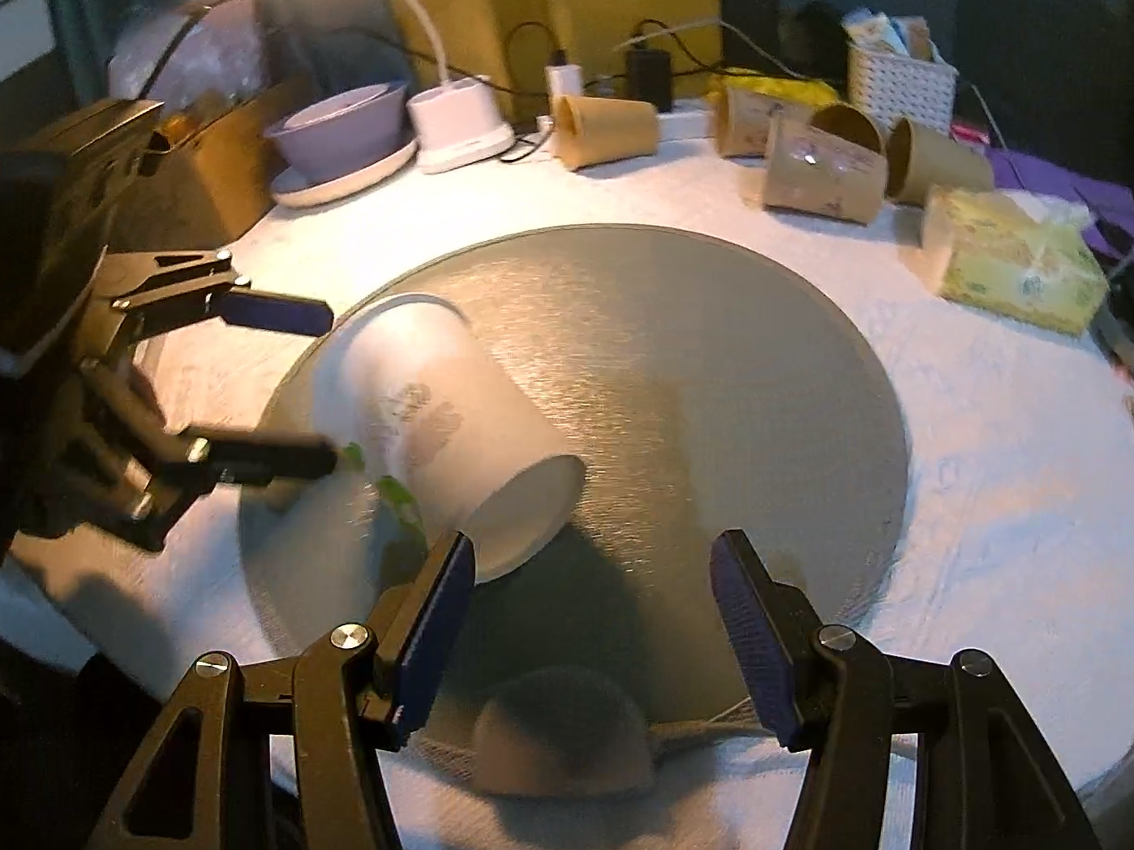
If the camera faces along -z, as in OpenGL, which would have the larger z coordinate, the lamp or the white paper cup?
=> The white paper cup
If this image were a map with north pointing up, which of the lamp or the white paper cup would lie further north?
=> The lamp
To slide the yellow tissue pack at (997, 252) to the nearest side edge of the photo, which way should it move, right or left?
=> Right
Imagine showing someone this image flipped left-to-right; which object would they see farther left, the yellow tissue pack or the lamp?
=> The yellow tissue pack
